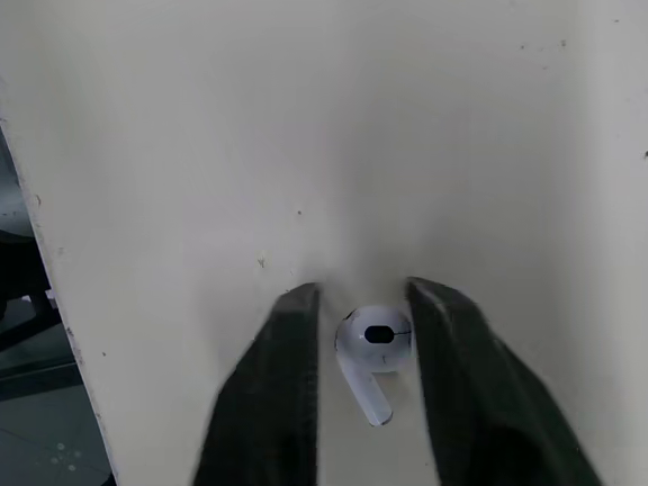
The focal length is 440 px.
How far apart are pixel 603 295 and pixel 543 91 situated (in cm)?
5.1

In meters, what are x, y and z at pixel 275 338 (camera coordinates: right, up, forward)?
(-0.008, -0.016, 0.076)

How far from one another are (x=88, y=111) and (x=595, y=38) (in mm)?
115

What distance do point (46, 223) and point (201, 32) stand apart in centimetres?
6.1

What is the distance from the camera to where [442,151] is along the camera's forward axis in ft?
0.325

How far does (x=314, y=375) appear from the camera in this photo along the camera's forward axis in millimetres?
78

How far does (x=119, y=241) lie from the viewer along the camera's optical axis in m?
0.109

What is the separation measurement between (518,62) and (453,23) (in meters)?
0.016

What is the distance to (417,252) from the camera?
10.4cm

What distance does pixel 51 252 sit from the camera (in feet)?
0.364

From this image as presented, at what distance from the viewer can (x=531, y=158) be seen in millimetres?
99

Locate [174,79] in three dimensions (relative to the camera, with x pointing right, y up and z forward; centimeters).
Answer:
(-3.4, 3.7, 9.9)

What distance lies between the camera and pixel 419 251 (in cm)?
10.4

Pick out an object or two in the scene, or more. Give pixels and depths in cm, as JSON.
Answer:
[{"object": "earbud", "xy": [374, 345], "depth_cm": 10.6}]

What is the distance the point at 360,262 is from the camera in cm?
10.5
